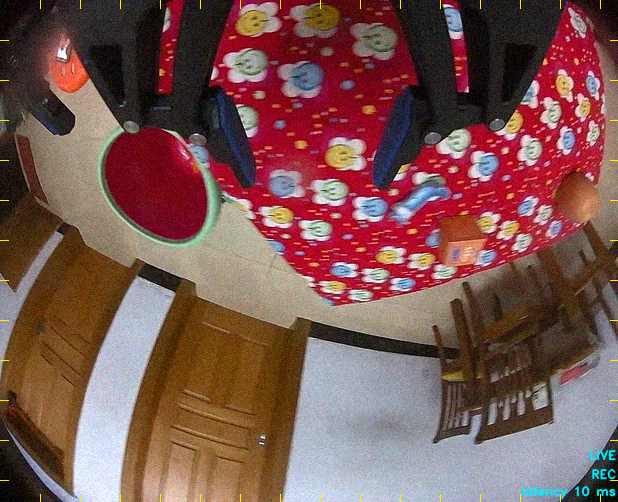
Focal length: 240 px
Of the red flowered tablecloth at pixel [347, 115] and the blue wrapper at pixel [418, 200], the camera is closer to the red flowered tablecloth.
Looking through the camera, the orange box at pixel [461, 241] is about 224 millimeters away.
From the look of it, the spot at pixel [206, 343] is 1498 millimeters from the camera.
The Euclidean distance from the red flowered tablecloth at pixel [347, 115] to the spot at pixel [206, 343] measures 1735 millimeters.
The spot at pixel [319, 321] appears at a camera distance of 1674 millimeters.
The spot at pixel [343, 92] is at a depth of 175 millimeters.
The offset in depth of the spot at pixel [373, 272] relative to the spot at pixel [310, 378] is -1068 millimeters.
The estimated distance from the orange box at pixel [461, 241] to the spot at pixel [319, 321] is 1555 millimeters.
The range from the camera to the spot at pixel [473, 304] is 1087 millimeters.
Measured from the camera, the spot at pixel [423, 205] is 249 millimeters away.
